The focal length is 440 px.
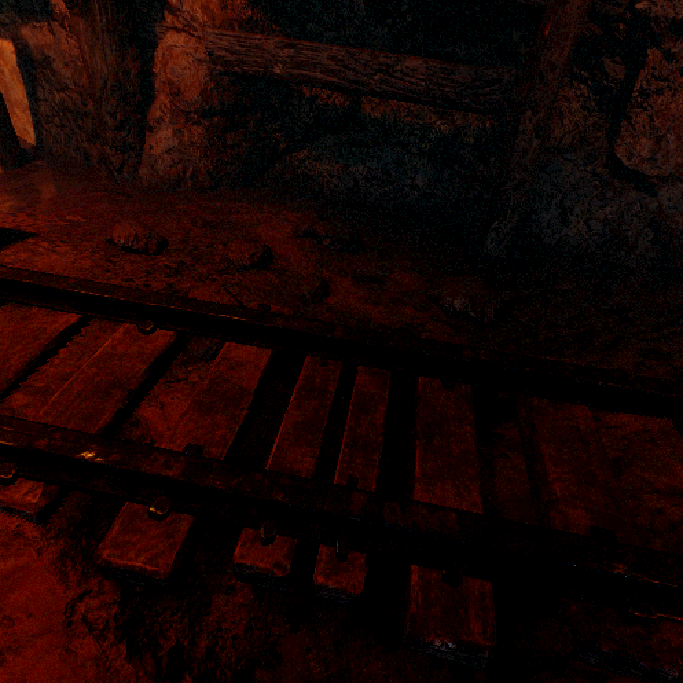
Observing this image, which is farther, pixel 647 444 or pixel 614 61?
pixel 614 61

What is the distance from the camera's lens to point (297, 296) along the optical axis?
2.44m

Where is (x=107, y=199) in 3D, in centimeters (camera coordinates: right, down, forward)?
(-155, -93, 287)

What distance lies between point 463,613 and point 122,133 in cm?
329

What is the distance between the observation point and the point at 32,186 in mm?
3122

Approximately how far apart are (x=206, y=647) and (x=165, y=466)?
0.44m

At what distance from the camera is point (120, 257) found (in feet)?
7.59

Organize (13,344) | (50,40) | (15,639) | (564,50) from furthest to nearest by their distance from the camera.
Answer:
(50,40) → (564,50) → (13,344) → (15,639)

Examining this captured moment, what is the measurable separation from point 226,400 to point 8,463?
61 centimetres

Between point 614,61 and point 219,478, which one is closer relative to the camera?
point 219,478

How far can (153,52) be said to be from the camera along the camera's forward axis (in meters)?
2.86

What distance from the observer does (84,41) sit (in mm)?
2582

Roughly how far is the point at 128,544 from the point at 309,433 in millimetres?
577

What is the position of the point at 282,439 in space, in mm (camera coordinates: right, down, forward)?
(-188, 308, 1383)

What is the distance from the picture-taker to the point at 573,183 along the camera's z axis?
306 centimetres

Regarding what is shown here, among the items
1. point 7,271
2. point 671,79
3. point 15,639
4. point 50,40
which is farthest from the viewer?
point 50,40

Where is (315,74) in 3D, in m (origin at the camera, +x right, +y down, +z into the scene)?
(-0.17, -1.69, 2.79)

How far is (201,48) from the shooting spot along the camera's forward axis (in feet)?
9.17

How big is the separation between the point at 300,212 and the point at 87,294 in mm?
1684

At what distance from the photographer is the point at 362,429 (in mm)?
1445

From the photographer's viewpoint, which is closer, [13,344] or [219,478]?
[219,478]

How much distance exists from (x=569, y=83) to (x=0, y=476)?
141 inches

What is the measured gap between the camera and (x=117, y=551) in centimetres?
107
